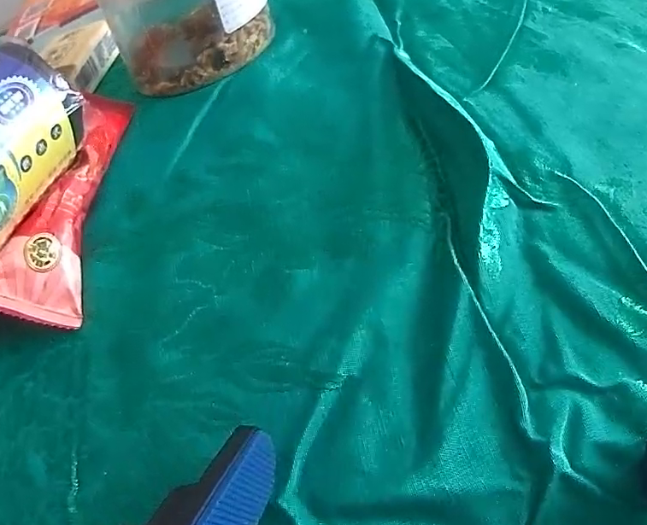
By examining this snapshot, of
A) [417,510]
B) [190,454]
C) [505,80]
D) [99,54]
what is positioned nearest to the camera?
[417,510]

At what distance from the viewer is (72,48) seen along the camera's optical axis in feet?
0.919

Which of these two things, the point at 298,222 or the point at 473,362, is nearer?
the point at 473,362

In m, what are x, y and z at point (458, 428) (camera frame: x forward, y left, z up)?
(0.116, -0.030, -0.039)

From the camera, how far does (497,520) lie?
3.94 inches

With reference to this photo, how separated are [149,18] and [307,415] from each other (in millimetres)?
194

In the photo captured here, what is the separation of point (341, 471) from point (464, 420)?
0.032 metres

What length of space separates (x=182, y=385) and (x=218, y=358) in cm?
1.3

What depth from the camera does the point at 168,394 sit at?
14.4 cm

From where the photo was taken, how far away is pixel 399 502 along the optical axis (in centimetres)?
10.9

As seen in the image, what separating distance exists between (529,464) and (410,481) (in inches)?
1.08

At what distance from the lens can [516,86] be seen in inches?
7.60

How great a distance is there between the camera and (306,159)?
0.625 feet

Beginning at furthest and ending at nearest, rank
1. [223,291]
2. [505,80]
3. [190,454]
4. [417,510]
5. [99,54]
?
[99,54], [505,80], [223,291], [190,454], [417,510]

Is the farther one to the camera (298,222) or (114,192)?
(114,192)

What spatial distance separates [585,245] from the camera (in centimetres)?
13.7

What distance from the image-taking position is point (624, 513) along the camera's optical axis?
9.2cm

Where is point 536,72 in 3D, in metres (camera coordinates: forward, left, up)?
(0.196, -0.084, 0.080)

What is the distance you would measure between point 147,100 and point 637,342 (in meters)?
0.246

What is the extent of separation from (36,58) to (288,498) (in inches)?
6.81

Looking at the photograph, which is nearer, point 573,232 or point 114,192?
point 573,232

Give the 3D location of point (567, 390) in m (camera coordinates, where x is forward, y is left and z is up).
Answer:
(0.114, -0.057, -0.031)

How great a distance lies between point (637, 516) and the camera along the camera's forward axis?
91mm
